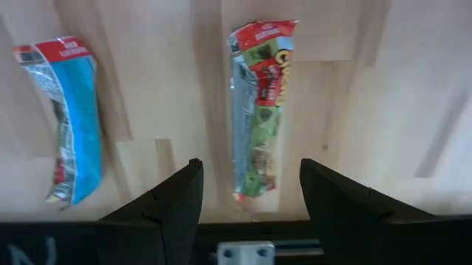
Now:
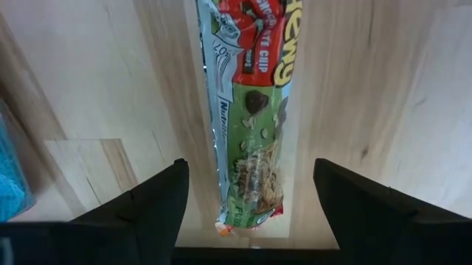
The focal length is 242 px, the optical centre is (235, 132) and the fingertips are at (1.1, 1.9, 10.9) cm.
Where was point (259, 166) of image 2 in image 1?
[266, 151]
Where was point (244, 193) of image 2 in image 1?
[256, 168]
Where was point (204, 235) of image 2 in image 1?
[219, 212]
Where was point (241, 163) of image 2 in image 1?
[255, 148]
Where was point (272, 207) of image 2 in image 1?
[270, 182]
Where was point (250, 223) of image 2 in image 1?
[256, 191]
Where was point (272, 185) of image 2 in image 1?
[270, 167]
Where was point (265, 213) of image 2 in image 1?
[265, 186]
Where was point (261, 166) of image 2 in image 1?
[266, 151]
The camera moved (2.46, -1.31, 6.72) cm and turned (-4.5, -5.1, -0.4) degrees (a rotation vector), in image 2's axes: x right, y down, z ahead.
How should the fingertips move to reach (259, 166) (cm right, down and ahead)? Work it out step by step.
In image 1: (266, 151)
Lens distortion: small
Corrected for the turn = (266, 151) rotated by (4.5, 5.1, 0.4) degrees = (288, 132)
Parallax in y = 132 − 166 = -34 px
Pixels from centre = 132 − 132 = 0 px
Depth = (focal length × move down − pixels from centre × move ahead) ÷ parallax = (242 × (-1.31) − 0 × 6.72) ÷ (-34) = (-317.02 − 0) ÷ (-34) = -317.02 ÷ (-34) = 9.3 cm
Right of the camera = (x − centre x) × depth ÷ focal length = (259 − 235) × 9.3 ÷ 242 = 0.9 cm
Down from the camera = (y − centre y) × depth ÷ focal length = (166 − 132) × 9.3 ÷ 242 = 1.3 cm
From the fingertips = (right, down, depth) − fingertips = (0.9, 1.3, 9.3) − (1.1, 1.9, 10.9) = (-0.2, -0.6, -1.6) cm
Between the fingers? maybe
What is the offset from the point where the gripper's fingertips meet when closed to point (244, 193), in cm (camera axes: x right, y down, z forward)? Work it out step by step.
In image 1: (256, 168)
Lens distortion: small
Corrected for the turn = (256, 168) rotated by (4.5, 5.1, 0.4) degrees = (277, 149)
Parallax in y = 149 − 193 = -44 px
Pixels from centre = 149 − 132 = 17 px
Depth = (focal length × move down − pixels from centre × move ahead) ÷ parallax = (242 × (-1.31) − 17 × 6.72) ÷ (-44) = (-317.02 − 114.24) ÷ (-44) = -431.26 ÷ (-44) = 9.8 cm
Right of the camera = (x − centre x) × depth ÷ focal length = (244 − 235) × 9.8 ÷ 242 = 0.4 cm
Down from the camera = (y − centre y) × depth ÷ focal length = (193 − 132) × 9.8 ÷ 242 = 2.5 cm
From the fingertips = (right, down, depth) − fingertips = (0.4, 2.5, 9.8) − (1.1, 1.9, 10.9) = (-0.7, 0.6, -1.1) cm
Between the fingers? yes
